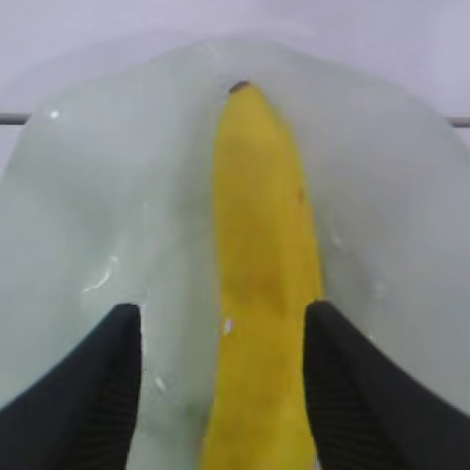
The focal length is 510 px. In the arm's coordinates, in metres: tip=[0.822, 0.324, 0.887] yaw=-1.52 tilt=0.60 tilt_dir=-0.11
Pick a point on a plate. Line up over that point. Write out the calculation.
Plate: pixel (50, 285)
Going straight down, the gripper lands at: (194, 330)
Gap right in the picture ≈ -0.063 m
Gap up in the picture ≈ 0.018 m
Picture right, in the arm's axes = (cos(yaw), sin(yaw)) = (cos(-1.52), sin(-1.52)) = (0.051, -0.999)
Picture up, in the arm's axes = (-sin(yaw), cos(yaw)) = (0.999, 0.051)
Move = gap right * picture right + gap up * picture up = -0.063 * (0.051, -0.999) + 0.018 * (0.999, 0.051) = (0.015, 0.064) m
New position = tip + move = (0.822, 0.324) + (0.015, 0.064) = (0.837, 0.388) m
Length of the move = sqrt(0.015^2 + 0.064^2) = 0.066 m
Already lined up (within 0.02 m)? 0.066 >= 0.02, so no
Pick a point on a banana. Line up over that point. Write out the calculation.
Banana: pixel (264, 285)
Going straight down, the gripper lands at: (194, 330)
Gap right in the picture ≈ 0.023 m
Gap up in the picture ≈ 0.017 m
Picture right, in the arm's axes = (cos(yaw), sin(yaw)) = (cos(-1.52), sin(-1.52)) = (0.051, -0.999)
Picture up, in the arm's axes = (-sin(yaw), cos(yaw)) = (0.999, 0.051)
Move = gap right * picture right + gap up * picture up = 0.023 * (0.051, -0.999) + 0.017 * (0.999, 0.051) = (0.018, -0.022) m
New position = tip + move = (0.822, 0.324) + (0.018, -0.022) = (0.840, 0.302) m
Length of the move = sqrt(0.018^2 + (-0.022)^2) = 0.028 m
Already lined up (within 0.02 m)? 0.028 >= 0.02, so no
